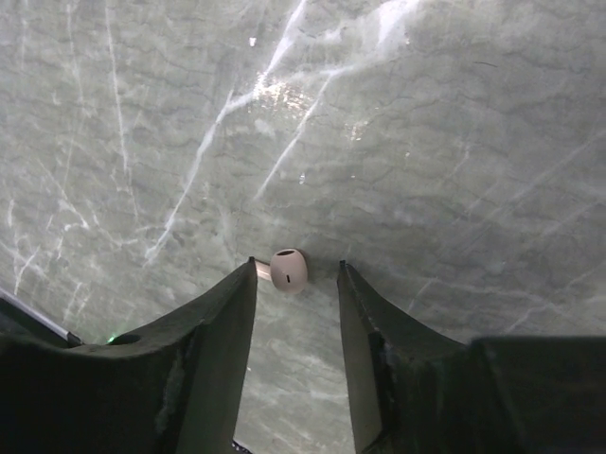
[request] Is the tiny beige stemmed plastic earbud at pixel (288,270) left or right of the gripper, and by how much, in cm? Tell me briefly.
[reply] Around 0.3cm left.
[request] I want to know how far the tiny beige stemmed plastic earbud at pixel (288,270) is from the camera. Measure in cm. Tell me briefly.
[reply] Looks like 15.1cm.
